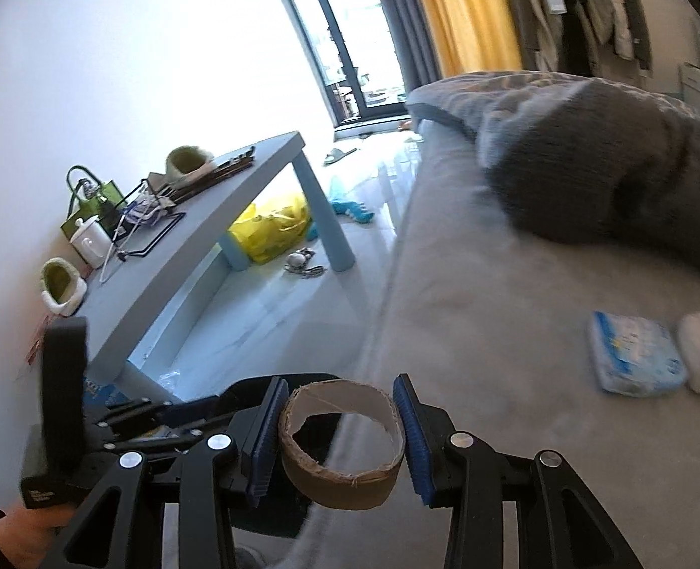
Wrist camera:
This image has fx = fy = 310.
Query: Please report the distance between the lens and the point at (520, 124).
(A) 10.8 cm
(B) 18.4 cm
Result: (B) 18.4 cm
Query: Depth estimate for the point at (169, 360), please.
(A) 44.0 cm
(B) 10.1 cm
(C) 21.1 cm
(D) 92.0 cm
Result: (D) 92.0 cm
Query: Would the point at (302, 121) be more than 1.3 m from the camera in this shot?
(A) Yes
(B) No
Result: (A) Yes
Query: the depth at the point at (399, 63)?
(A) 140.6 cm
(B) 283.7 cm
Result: (A) 140.6 cm
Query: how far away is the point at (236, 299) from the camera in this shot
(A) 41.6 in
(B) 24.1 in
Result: (A) 41.6 in
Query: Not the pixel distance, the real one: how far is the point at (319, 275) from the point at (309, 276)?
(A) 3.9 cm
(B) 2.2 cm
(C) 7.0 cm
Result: (A) 3.9 cm
